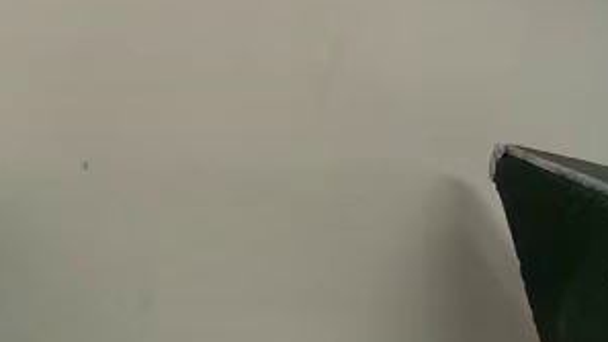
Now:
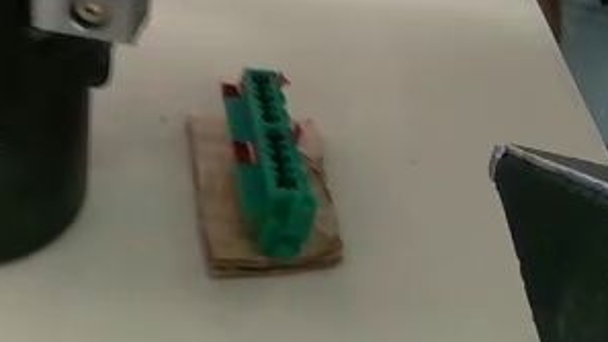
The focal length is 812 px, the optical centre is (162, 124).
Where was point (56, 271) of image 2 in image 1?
out of view
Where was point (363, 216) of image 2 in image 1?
out of view
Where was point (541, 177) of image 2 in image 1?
on the gripper
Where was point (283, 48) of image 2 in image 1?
out of view
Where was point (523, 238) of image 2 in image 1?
on the gripper
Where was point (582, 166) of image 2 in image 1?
on the gripper
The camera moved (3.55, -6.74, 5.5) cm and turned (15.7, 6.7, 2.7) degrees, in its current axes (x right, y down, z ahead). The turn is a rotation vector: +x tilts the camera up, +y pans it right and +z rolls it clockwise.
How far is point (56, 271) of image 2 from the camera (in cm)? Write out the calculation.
Same point in image 1: out of view, so can't triangulate
Depth by eye ≈ 16.0 cm
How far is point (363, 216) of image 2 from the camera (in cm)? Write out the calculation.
Same point in image 1: out of view, so can't triangulate
Depth by eye ≈ 18.0 cm
